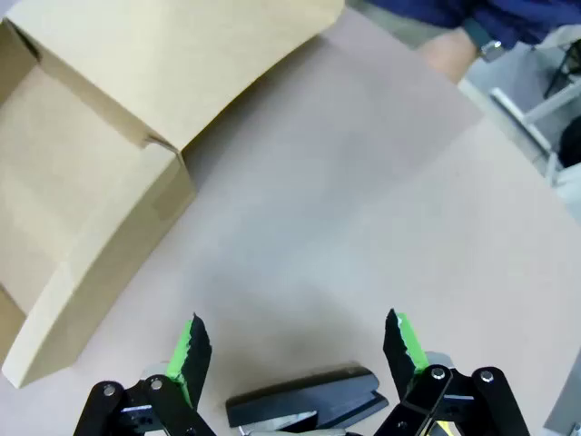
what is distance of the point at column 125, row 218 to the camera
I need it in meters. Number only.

0.159

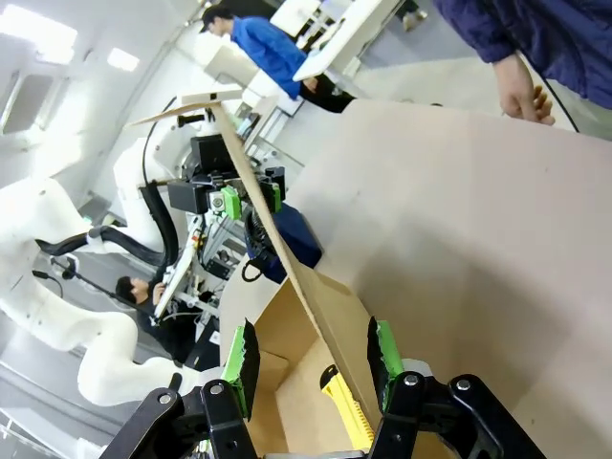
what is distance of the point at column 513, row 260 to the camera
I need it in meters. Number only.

0.244

